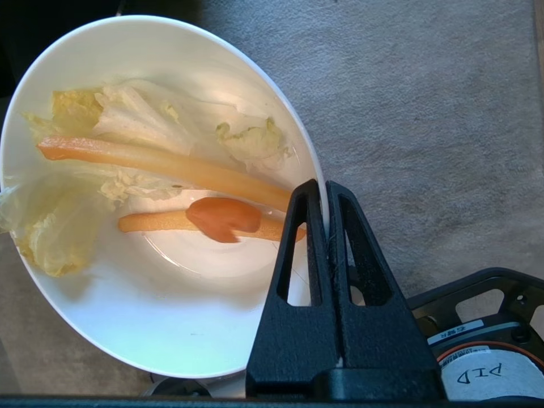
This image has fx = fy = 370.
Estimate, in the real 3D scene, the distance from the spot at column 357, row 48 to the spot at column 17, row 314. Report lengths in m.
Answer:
I get 1.174 m.
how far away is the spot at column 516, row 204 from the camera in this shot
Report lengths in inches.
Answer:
The spot at column 516, row 204 sits about 26.6 in away.
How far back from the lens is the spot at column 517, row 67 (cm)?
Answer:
The spot at column 517, row 67 sits about 62.6 cm away.
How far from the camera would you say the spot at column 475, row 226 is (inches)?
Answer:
Roughly 27.9 in.
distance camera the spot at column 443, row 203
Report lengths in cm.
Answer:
It's about 71.7 cm away.
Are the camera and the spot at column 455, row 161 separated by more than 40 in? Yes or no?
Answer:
no
